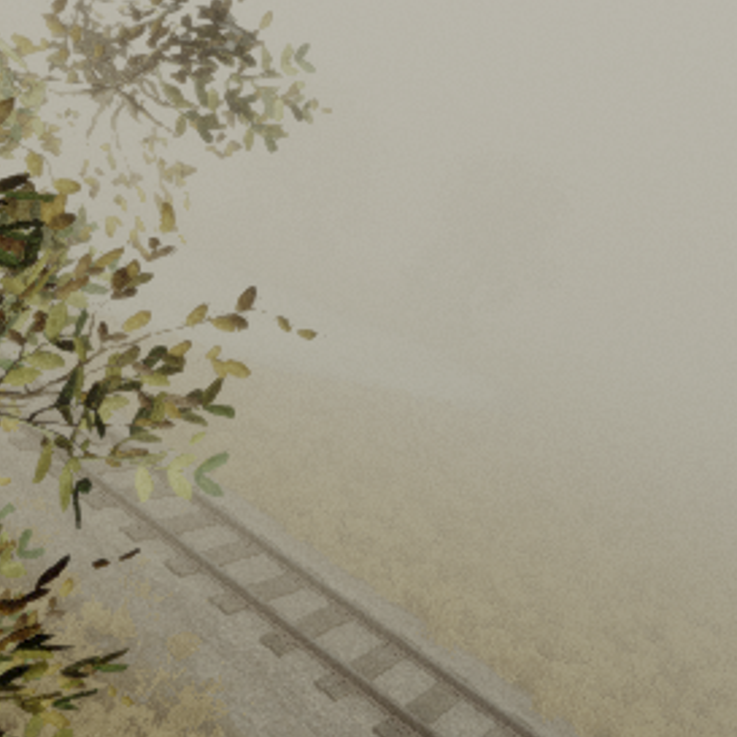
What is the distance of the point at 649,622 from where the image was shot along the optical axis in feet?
65.1

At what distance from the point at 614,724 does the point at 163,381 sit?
1396 cm

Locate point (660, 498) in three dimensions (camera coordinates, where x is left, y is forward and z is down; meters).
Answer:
(-10.21, 31.12, 4.32)

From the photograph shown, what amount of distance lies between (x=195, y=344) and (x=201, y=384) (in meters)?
3.45

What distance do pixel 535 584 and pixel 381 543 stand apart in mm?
4040

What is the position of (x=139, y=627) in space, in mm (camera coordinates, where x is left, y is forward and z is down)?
(3073, 12097, 3365)

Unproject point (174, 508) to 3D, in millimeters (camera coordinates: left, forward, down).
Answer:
(3349, 15291, 2303)

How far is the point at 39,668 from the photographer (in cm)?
229

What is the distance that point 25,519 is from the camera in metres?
13.4

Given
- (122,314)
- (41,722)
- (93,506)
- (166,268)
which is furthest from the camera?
(166,268)

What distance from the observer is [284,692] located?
1181 centimetres

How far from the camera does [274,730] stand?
11.2 m

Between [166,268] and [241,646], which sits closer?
[241,646]

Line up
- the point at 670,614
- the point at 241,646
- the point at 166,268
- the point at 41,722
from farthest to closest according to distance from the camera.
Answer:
the point at 166,268
the point at 670,614
the point at 241,646
the point at 41,722

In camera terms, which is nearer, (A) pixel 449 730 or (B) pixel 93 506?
(A) pixel 449 730

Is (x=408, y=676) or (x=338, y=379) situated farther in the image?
(x=338, y=379)

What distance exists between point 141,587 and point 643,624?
466 inches

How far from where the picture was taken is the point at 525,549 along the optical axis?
2227 centimetres

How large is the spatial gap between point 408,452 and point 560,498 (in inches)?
196

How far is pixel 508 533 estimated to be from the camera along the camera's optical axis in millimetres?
21496
